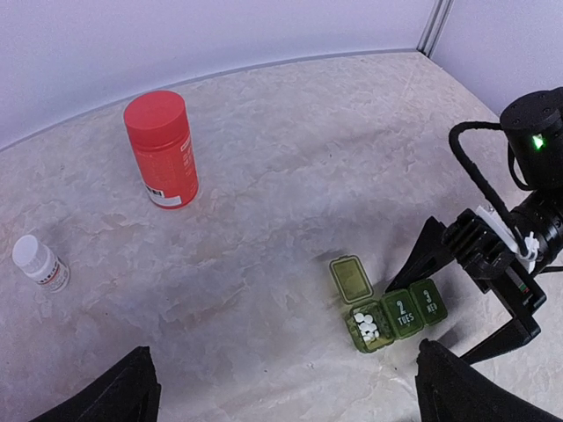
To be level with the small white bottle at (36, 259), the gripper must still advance 10 centimeters.
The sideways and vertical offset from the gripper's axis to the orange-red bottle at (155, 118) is 10 centimeters to the left and 6 centimeters up.
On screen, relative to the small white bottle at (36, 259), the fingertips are lower.
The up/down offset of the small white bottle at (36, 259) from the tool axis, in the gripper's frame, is 3 centimeters down.
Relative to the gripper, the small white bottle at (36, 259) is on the left.
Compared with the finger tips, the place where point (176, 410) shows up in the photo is lower.
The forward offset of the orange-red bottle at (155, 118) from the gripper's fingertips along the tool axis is 16 centimeters.
